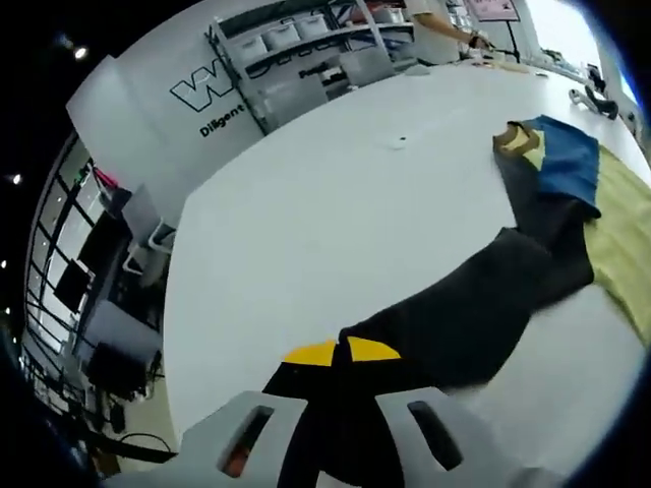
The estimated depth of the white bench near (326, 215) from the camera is 25.0 cm.
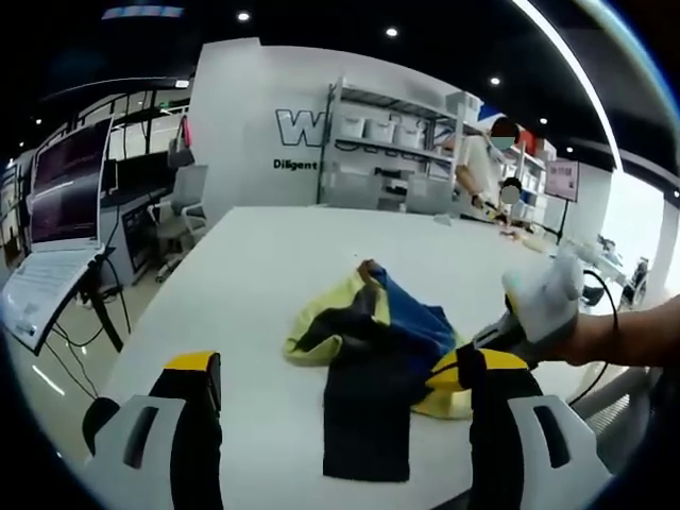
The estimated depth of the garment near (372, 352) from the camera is 28.0 cm.
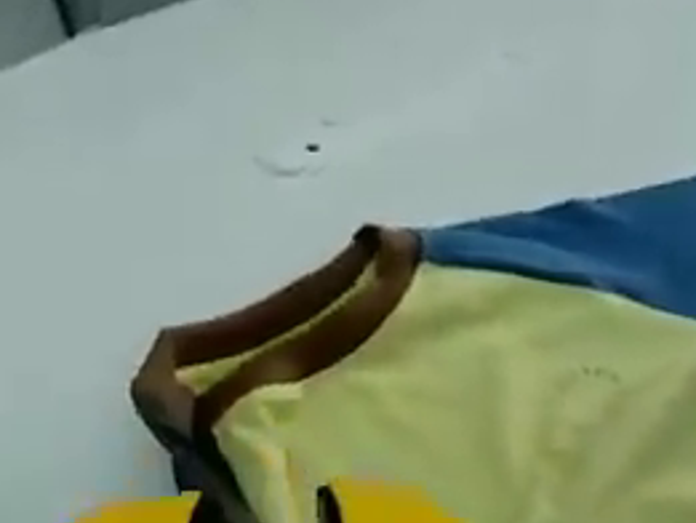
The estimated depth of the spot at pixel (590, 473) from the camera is 17.4 cm.
